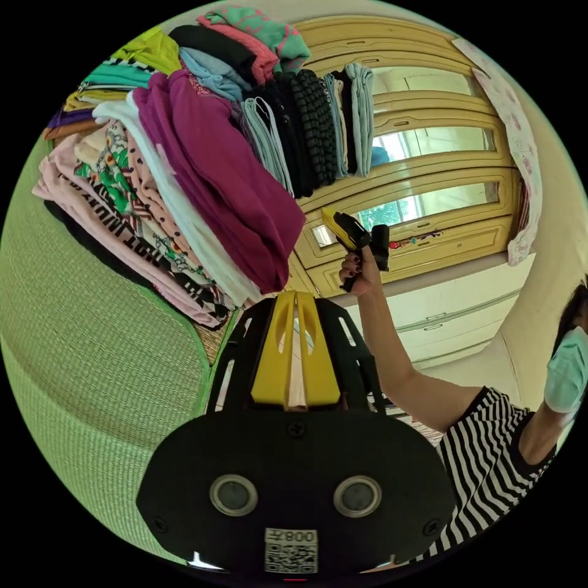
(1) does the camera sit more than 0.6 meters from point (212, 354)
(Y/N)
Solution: N.
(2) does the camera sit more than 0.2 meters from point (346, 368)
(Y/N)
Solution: N.
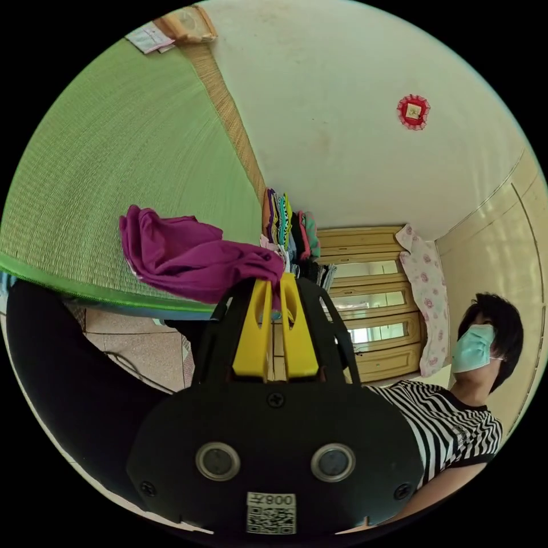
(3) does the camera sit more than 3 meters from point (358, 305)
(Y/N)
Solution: N.
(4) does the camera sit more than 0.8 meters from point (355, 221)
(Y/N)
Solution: Y.
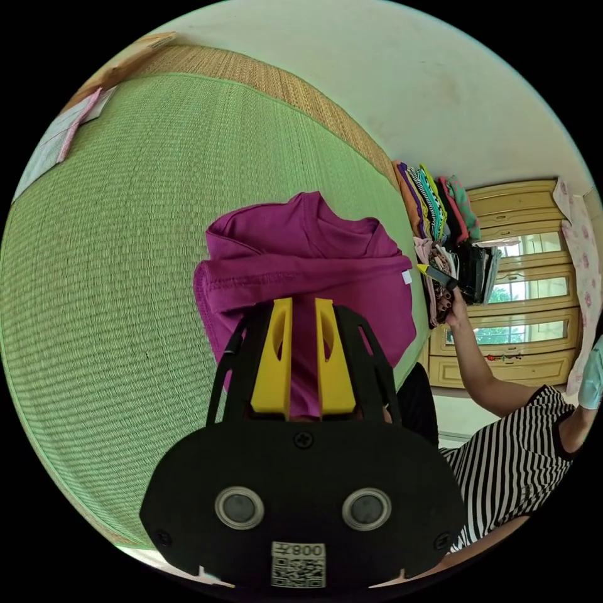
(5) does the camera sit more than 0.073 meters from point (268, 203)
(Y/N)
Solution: Y.
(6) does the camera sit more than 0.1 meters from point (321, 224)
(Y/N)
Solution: Y.
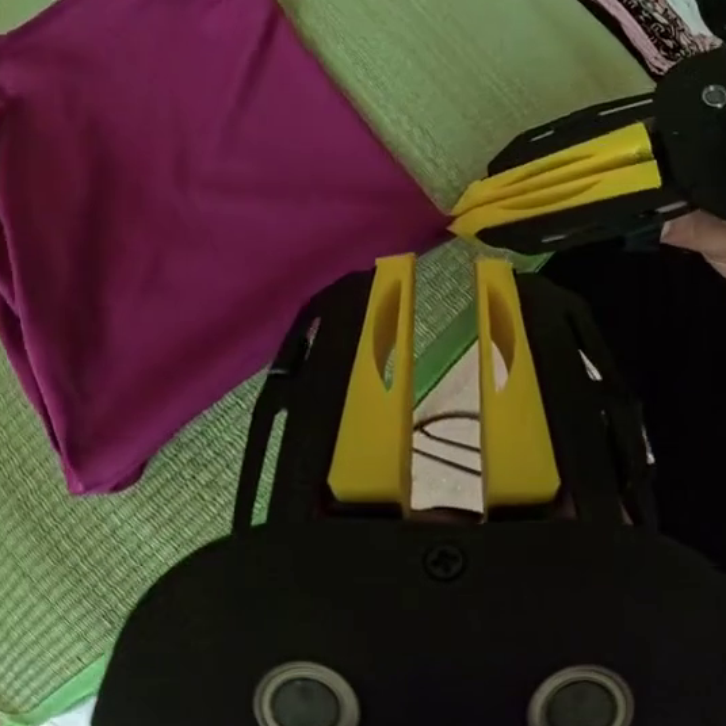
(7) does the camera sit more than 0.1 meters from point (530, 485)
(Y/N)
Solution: N.
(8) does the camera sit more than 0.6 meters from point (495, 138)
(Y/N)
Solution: N.
